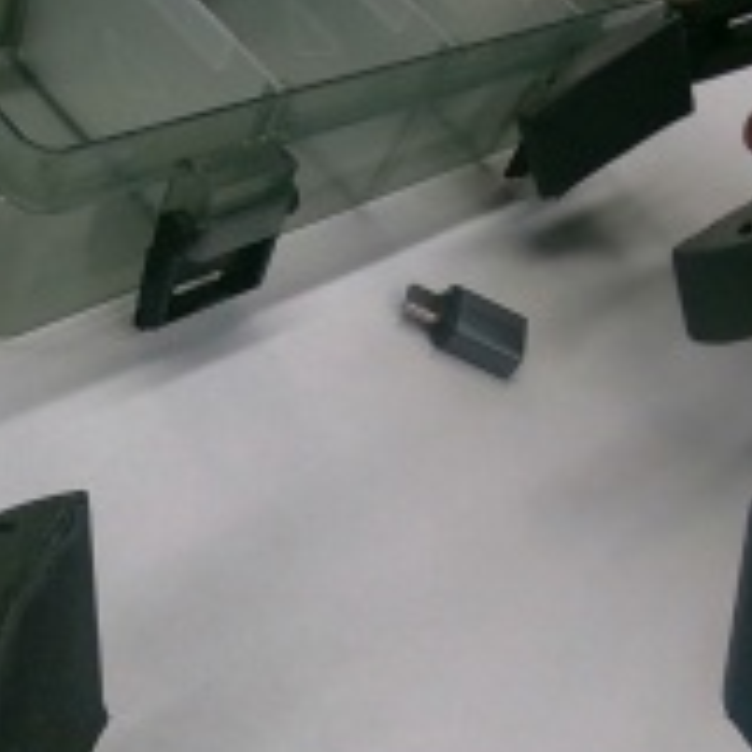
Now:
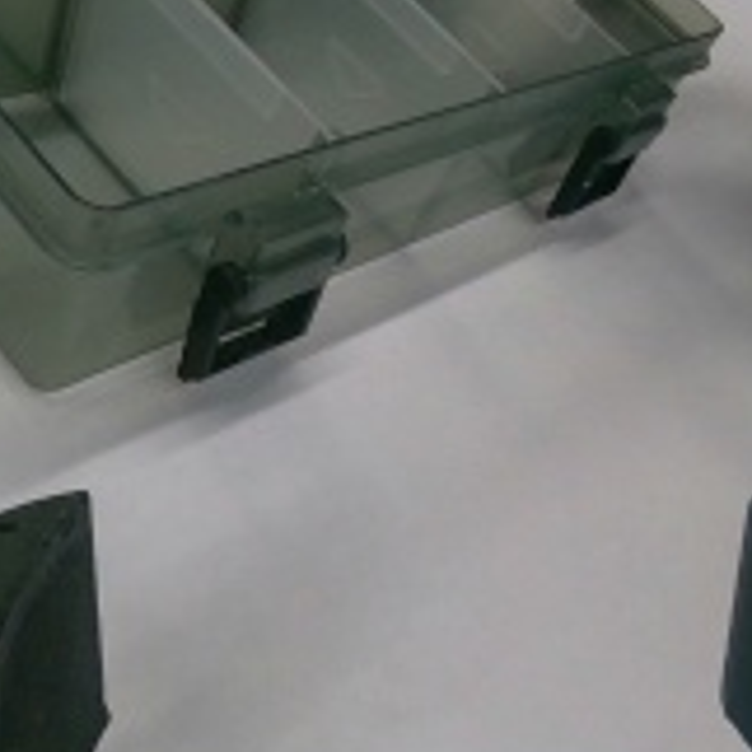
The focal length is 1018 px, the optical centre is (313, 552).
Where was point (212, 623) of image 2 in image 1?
[166, 562]
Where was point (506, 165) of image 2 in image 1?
[464, 127]
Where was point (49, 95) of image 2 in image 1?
[8, 53]
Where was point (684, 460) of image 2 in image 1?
[637, 414]
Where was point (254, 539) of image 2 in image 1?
[209, 483]
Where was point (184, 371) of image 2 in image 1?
[140, 320]
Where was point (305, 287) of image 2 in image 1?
[258, 235]
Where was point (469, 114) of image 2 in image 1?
[420, 69]
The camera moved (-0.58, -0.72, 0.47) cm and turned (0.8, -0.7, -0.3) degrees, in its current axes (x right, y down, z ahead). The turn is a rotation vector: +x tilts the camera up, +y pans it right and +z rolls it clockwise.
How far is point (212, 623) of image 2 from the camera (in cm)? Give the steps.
Match in image 1: (166, 562)
Lens distortion: small
Corrected for the turn = (166, 562) rotated by (-0.8, 0.7, 0.3) degrees = (179, 575)
Disparity in y = 575 - 623 = -48 px
Pixels from centre = 575 - 552 = 23 px
Depth = (focal length * move down - pixels from centre * move ahead) / disparity = (1018 * (-0.72) - 23 * 0.47) / (-48) = (-732.96 - 10.81) / (-48) = -743.77 / (-48) = 15.5 cm
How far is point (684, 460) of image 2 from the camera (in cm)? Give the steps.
Match in image 1: (637, 414)
Lens distortion: small
Corrected for the turn = (637, 414) rotated by (-0.8, 0.7, 0.3) degrees = (651, 430)
Disparity in x = 651 - 684 = -33 px
Pixels from centre = 651 - 313 = 338 px
Depth = (focal length * move right - pixels from centre * move ahead) / disparity = (1018 * (-0.58) - 338 * 0.47) / (-33) = (-590.44 - 158.86) / (-33) = -749.3 / (-33) = 22.7 cm
